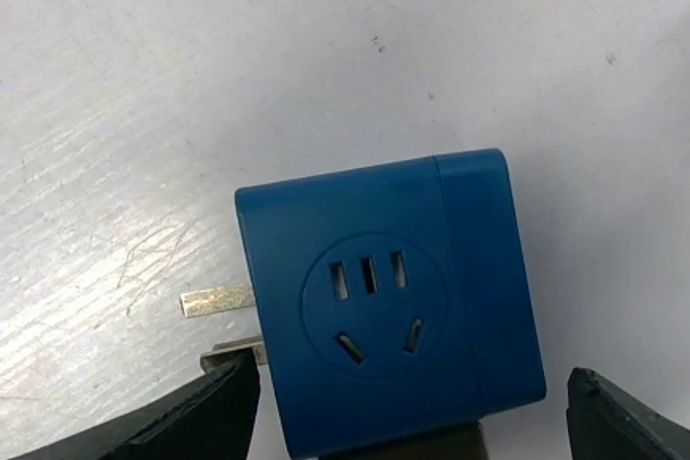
the blue cube socket adapter at <387, 275> grip opening: 5.8 cm
measured depth of the blue cube socket adapter at <387, 275>: 13.2 cm
